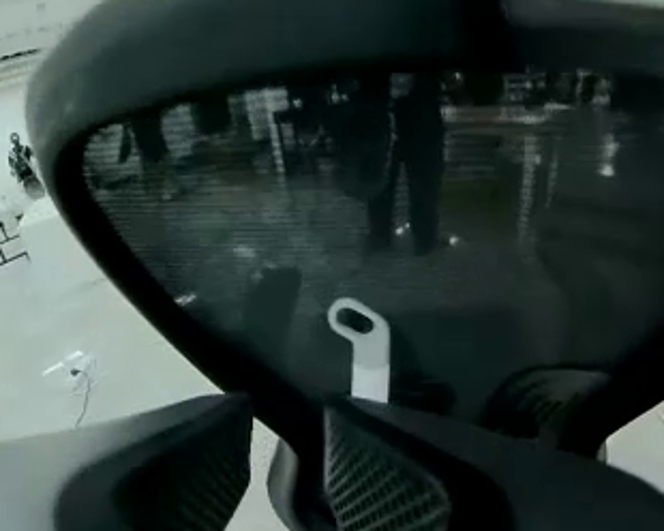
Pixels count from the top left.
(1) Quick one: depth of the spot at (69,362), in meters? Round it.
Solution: It's about 1.37 m away.
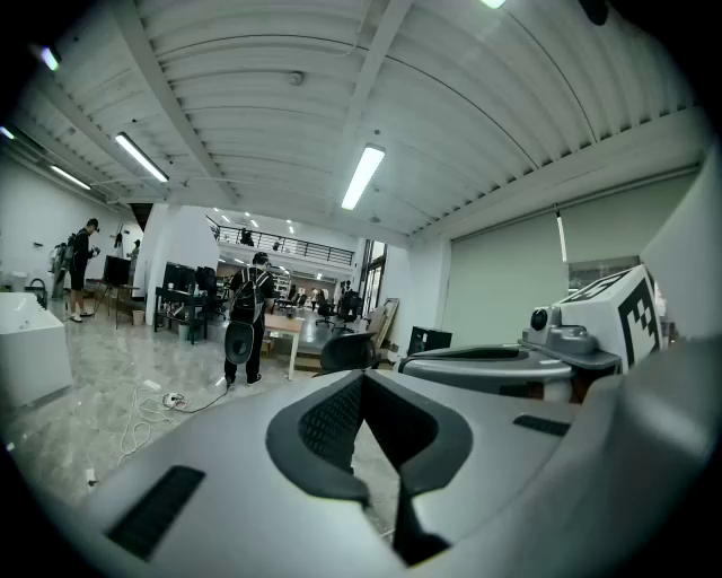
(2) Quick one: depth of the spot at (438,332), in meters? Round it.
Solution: It's about 2.08 m away.
